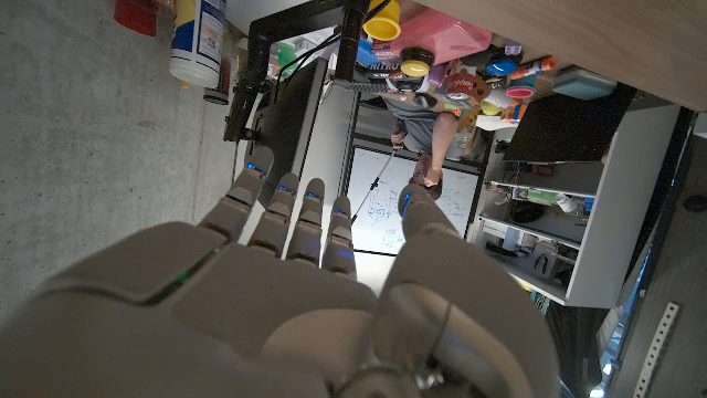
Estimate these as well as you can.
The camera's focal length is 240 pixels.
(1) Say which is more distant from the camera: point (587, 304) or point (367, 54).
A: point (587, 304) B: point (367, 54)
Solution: A
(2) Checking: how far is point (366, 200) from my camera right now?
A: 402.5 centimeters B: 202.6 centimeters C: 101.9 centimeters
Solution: B
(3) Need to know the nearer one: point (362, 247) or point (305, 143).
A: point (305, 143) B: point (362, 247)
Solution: A
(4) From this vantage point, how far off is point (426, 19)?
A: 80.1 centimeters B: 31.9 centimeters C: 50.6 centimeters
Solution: C
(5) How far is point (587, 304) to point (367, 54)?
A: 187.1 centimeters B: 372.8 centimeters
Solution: A
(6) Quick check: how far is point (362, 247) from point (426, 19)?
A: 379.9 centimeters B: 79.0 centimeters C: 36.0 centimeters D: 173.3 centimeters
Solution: D
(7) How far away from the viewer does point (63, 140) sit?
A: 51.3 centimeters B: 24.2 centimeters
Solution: A
